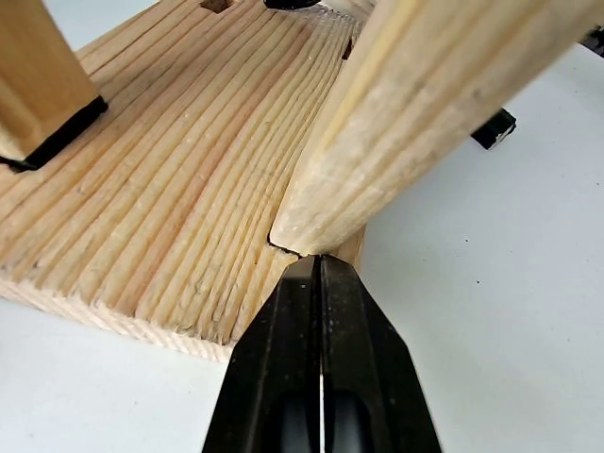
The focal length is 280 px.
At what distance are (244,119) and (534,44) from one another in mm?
108

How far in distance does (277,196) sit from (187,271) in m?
0.04

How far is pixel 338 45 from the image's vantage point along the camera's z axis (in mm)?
176

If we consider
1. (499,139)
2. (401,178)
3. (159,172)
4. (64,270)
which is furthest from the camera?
(499,139)

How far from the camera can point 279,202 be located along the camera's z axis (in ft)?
0.36

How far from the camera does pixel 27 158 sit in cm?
9.2

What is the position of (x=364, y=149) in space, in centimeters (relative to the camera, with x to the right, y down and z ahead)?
(1.0, -1.9, 5.6)

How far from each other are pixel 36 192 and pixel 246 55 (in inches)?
4.47

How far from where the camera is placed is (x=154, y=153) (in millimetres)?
106

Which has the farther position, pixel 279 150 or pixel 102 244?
pixel 279 150

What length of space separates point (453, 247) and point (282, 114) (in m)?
0.10

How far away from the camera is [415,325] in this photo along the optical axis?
11.4cm

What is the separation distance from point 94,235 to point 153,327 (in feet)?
0.11

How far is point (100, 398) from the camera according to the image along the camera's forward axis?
0.309ft

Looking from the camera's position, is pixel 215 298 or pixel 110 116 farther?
pixel 110 116

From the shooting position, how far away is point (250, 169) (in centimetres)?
11.4

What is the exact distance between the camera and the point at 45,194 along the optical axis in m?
0.09

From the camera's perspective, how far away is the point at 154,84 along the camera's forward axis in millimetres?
120

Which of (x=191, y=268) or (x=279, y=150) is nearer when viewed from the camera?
(x=191, y=268)

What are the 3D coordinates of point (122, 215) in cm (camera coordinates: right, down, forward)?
(-6.1, -0.9, 9.1)

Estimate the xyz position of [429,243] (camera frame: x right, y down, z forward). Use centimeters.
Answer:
(5.6, -0.1, 13.7)

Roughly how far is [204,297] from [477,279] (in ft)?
0.39

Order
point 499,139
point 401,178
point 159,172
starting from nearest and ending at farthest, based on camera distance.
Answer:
point 401,178
point 159,172
point 499,139
